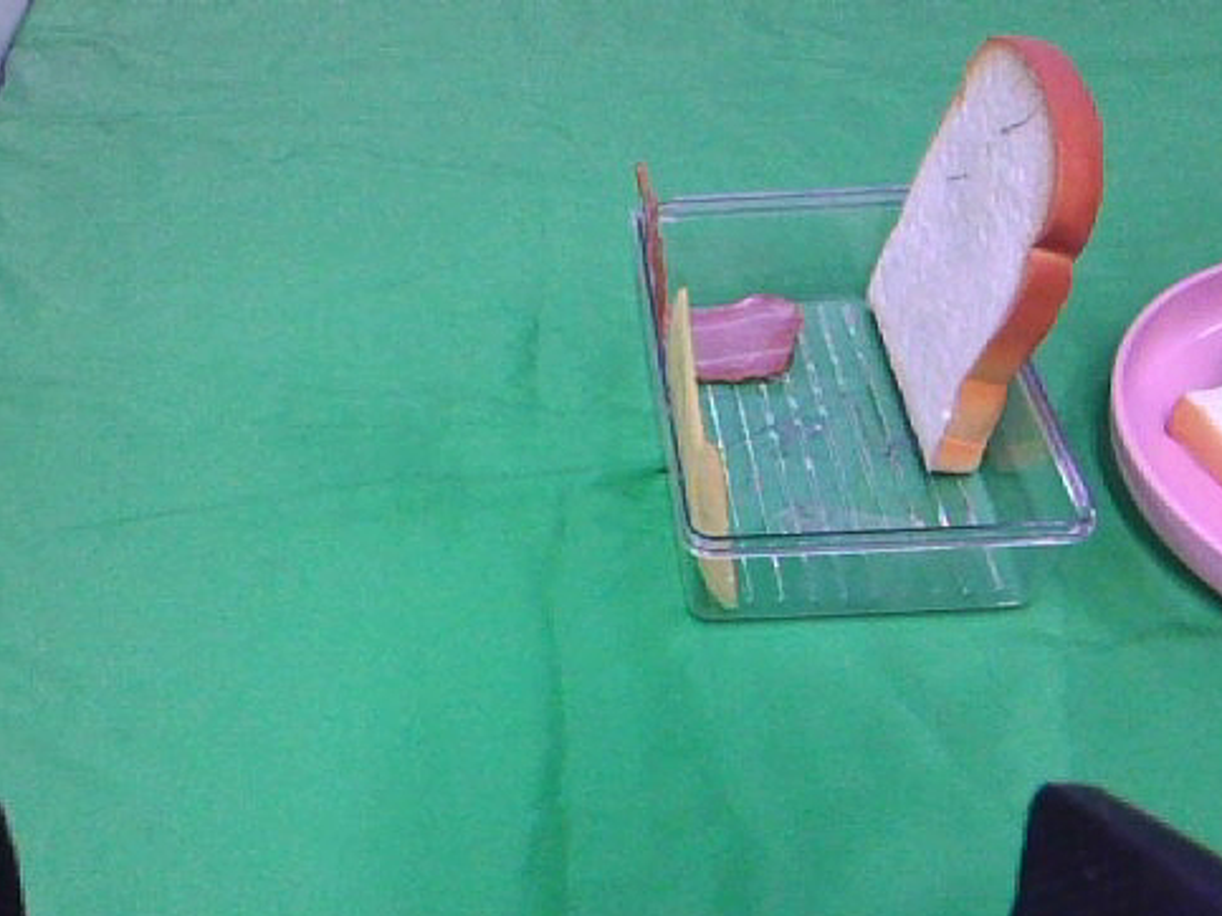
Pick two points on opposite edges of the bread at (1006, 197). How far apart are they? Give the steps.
Physical span ≈ 13.5 cm
Opposite edges: (911, 418), (1067, 59)
Span in pixels = √((1067 - 911)² + (418 - 59)²) = 391 px
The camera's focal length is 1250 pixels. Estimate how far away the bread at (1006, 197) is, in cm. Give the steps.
Depth = focal length × physical span / span in pixels = 1250 × 13.5 / 391 = 43.2 cm
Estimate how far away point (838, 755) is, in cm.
40.4
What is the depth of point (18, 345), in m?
0.54
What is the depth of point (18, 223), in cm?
59.9
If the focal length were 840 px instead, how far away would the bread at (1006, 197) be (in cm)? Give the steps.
Depth = focal length × physical span / span in pixels = 840 × 13.5 / 391 = 29.0 cm
